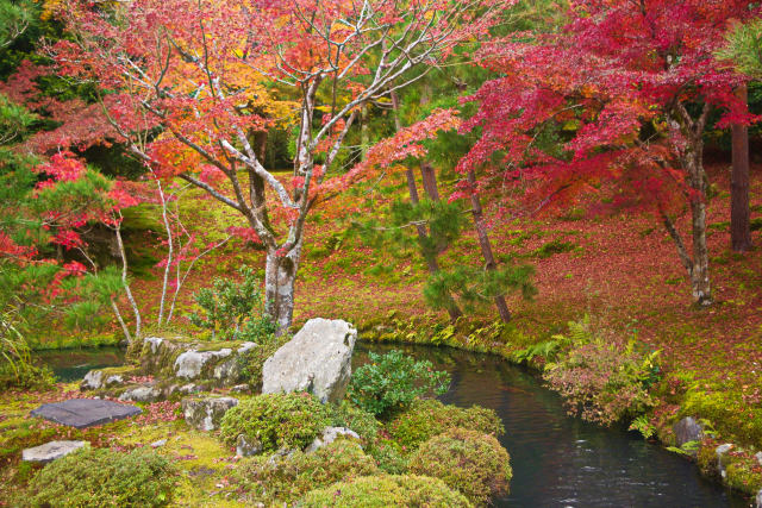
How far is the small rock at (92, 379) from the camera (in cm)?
730.1
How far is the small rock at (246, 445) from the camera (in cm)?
498.8
